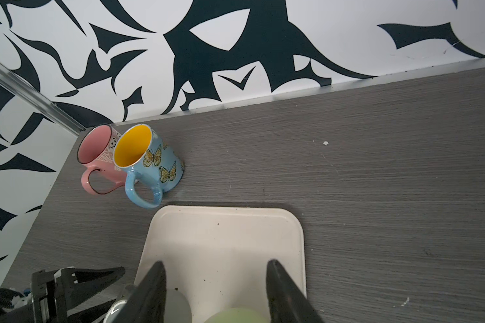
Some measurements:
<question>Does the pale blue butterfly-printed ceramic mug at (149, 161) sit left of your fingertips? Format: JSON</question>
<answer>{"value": true}</answer>
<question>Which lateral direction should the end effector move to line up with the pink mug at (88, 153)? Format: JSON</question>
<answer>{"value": "left"}</answer>
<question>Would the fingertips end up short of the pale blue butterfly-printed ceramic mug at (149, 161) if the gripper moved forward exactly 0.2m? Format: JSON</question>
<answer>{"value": true}</answer>
